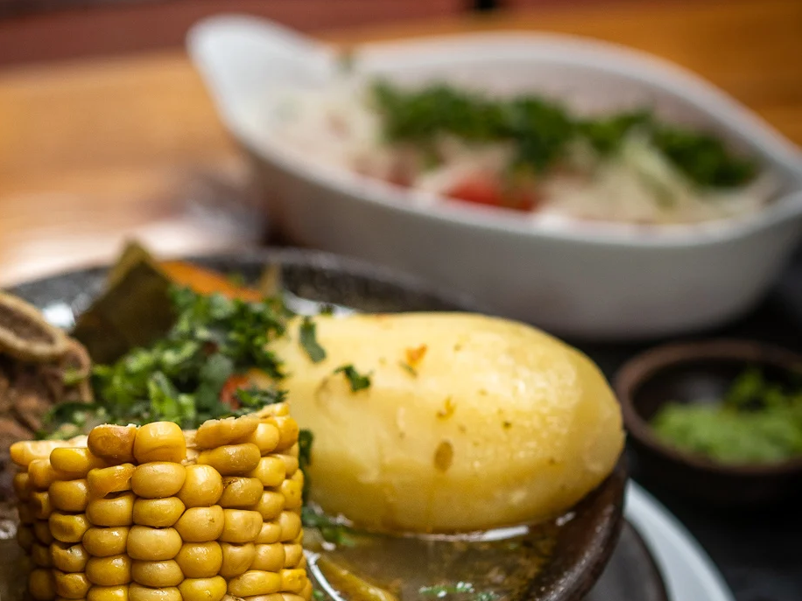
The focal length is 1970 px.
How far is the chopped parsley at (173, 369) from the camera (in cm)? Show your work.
Edges: (49, 416), (281, 398)
Real span ~ 4.9 cm
Span in pixels = sqrt((281 - 49)**2 + (416 - 398)**2) = 233 px
Depth = focal length * real span / span in pixels = 1970 * 4.9 / 233 = 41.4 cm
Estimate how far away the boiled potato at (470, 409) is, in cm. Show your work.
Edges: (297, 422), (622, 416)
Real span ~ 6.5 cm
Span in pixels = sqrt((622 - 297)**2 + (422 - 416)**2) = 325 px
Depth = focal length * real span / span in pixels = 1970 * 6.5 / 325 = 39.4 cm
